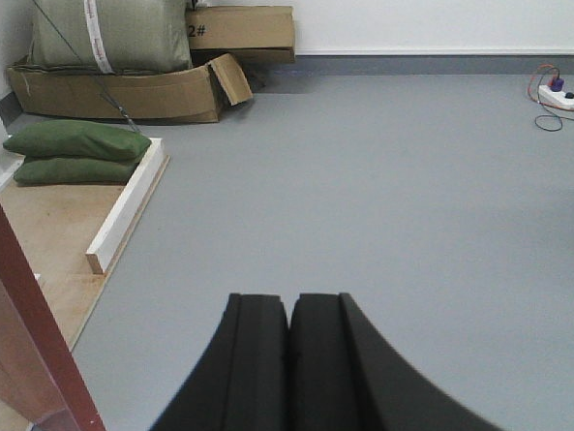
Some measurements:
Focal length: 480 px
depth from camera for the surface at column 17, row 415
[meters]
Depth: 1.078m.

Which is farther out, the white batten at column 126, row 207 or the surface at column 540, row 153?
My answer is the surface at column 540, row 153.

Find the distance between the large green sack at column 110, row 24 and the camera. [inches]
The large green sack at column 110, row 24 sits about 75.6in away.

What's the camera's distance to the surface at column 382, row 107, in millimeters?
The surface at column 382, row 107 sits about 2276mm away.

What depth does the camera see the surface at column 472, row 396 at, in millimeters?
Approximately 1095mm.

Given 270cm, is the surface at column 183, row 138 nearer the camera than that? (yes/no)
Yes.

